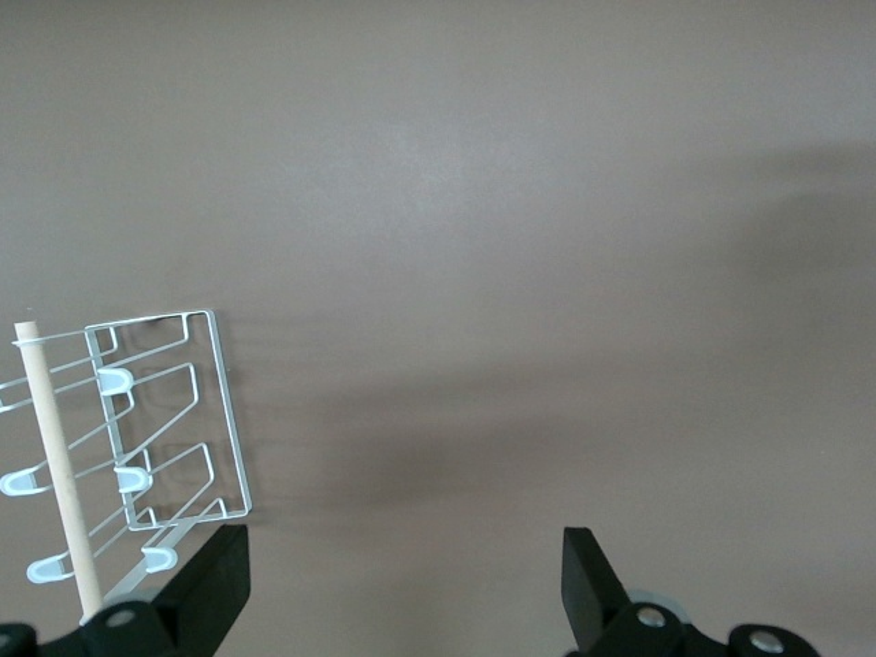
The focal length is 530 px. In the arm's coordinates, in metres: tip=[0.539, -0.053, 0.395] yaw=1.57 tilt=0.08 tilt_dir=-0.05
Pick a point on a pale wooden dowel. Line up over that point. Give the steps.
Pale wooden dowel: pixel (37, 372)
Where the gripper would land: (434, 329)
Gap right in the picture ≈ -0.267 m
Gap up in the picture ≈ 0.007 m (measured in the arm's xy plane; from this camera angle, the point appears below the landing spot)
Picture right, in the arm's axes = (cos(yaw), sin(yaw)) = (cos(1.57), sin(1.57)) = (0.001, 1.000)
Picture up, in the arm's axes = (-sin(yaw), cos(yaw)) = (-1.000, 0.001)
Move = gap right * picture right + gap up * picture up = -0.267 * (0.001, 1.000) + 0.007 * (-1.000, 0.001) = (-0.007, -0.267) m
New position = tip + move = (0.539, -0.053) + (-0.007, -0.267) = (0.532, -0.320) m
Length of the move = sqrt((-0.007)^2 + (-0.267)^2) = 0.267 m
Lined up already (within 0.02 m)? 0.267 >= 0.02, so no
